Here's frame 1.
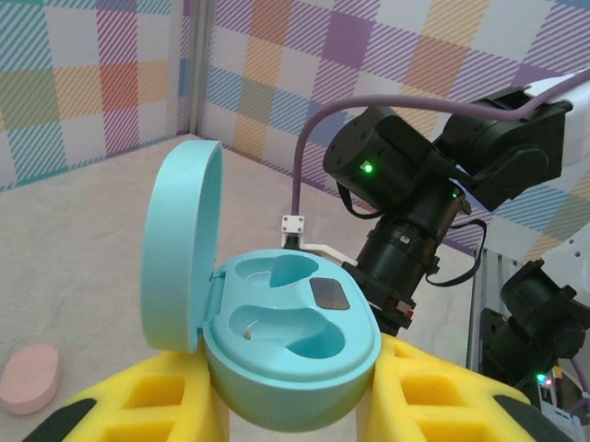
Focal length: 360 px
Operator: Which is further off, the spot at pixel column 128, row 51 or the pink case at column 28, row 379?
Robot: It's the spot at pixel column 128, row 51.
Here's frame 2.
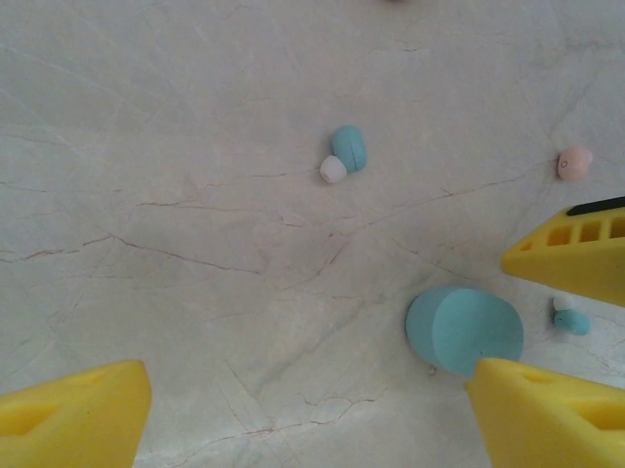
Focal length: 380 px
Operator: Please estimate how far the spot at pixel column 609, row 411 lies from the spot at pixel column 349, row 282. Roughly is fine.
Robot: roughly 12 centimetres
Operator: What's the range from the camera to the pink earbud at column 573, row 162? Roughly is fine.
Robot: Approximately 24 centimetres.
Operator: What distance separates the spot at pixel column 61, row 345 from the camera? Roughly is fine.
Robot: Roughly 14 centimetres from the viewpoint.
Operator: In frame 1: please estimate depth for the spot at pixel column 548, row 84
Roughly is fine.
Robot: Looks like 29 centimetres.
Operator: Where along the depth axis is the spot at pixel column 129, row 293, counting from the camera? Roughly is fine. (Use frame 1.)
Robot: Maybe 44 centimetres.
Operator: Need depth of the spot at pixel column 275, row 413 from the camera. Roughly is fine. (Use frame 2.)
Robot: The camera is 16 centimetres from the spot at pixel column 275, row 413.
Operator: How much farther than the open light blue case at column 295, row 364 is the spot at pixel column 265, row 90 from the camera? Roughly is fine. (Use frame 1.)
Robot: by 77 centimetres
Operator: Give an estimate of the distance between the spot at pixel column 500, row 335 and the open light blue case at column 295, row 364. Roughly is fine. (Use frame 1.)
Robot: About 50 centimetres apart.
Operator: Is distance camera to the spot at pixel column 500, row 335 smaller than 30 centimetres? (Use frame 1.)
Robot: Nope
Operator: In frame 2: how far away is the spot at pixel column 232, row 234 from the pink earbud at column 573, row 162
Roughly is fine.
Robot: It comes to 21 centimetres.
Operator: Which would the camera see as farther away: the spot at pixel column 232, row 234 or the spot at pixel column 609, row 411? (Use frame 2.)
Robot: The spot at pixel column 232, row 234 is more distant.
